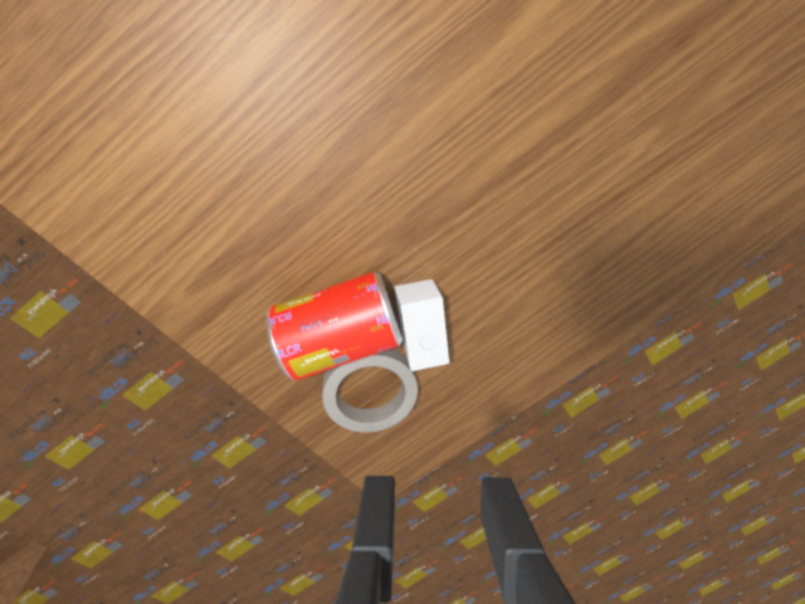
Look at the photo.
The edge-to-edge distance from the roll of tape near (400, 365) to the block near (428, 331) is 7 millimeters.
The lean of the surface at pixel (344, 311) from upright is 47°.
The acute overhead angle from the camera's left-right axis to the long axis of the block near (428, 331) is 82°.
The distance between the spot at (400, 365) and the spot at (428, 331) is 60 millimeters.
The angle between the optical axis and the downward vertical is 28°.
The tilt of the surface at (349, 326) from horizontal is 21°.
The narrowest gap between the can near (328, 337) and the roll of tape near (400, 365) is 14 millimeters.
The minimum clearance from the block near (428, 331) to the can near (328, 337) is 4 millimeters.
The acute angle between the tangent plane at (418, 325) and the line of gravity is 90°.
